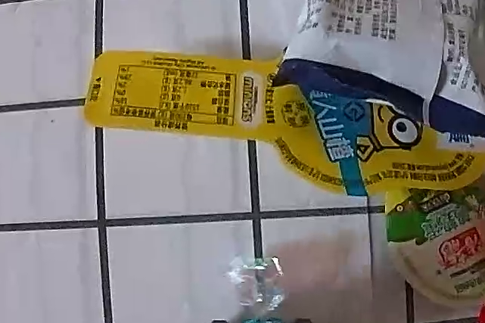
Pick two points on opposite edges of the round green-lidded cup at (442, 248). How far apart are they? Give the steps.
Real size ≈ 3.4 cm
Endpoints: (439, 191), (445, 305)
Size in pixels = √((445 - 439)² + (305 - 191)²) = 114 px
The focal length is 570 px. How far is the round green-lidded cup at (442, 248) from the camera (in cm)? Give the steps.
Distance from the camera = focal length × real size / size in pixels = 570 × 3.4 / 114 = 17.0 cm
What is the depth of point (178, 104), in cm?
15.2
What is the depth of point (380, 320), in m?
0.173
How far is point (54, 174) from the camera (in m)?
0.168
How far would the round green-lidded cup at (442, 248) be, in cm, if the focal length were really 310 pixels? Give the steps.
Distance from the camera = focal length × real size / size in pixels = 310 × 3.4 / 114 = 9.2 cm
